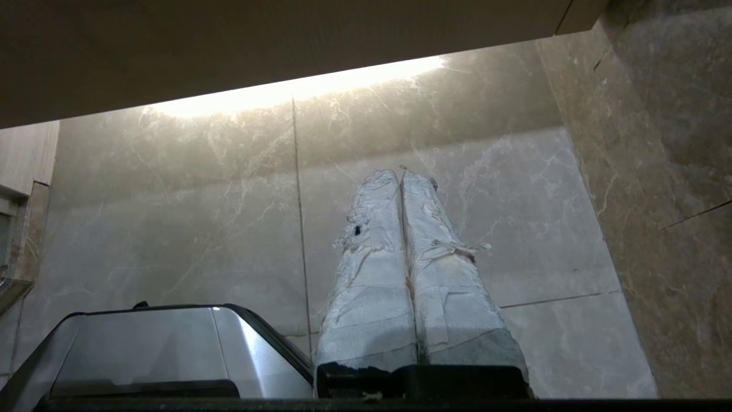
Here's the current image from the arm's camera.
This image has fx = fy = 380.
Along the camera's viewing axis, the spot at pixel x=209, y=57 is 545 mm out.
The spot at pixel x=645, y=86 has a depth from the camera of 523 mm.
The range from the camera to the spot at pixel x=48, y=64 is 523 mm.
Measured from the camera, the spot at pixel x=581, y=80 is 675 mm away.
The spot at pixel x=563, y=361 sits 622 mm from the camera.
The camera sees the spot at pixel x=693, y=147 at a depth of 465 mm.
